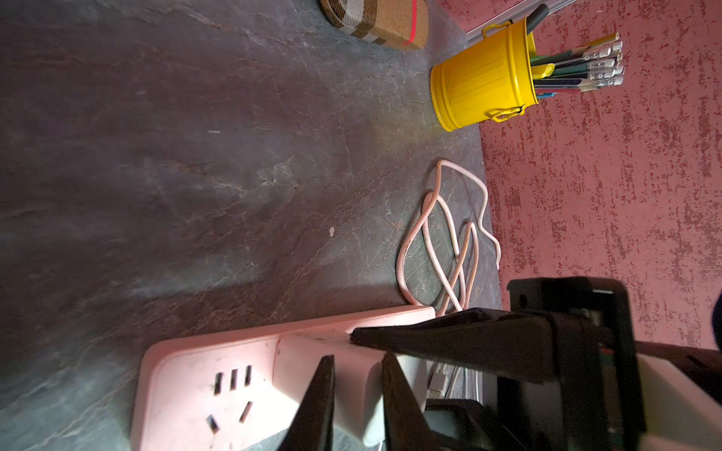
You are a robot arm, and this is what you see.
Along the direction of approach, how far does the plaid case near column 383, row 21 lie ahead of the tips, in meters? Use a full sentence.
Along where the gripper points, the separation between its tips and the plaid case near column 383, row 21 is 0.212m.

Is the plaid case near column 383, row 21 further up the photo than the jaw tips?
Yes.

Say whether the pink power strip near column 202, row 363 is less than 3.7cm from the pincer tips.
no

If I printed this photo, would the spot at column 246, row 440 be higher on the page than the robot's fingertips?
No.

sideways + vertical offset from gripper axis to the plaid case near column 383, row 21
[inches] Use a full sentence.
The in-plane displacement from the gripper axis to the plaid case near column 383, row 21 amounts to 0.9in right and 5.4in up.

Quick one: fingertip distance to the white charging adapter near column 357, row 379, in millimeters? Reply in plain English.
Straight-line range from the fingertips to the white charging adapter near column 357, row 379: 6mm.

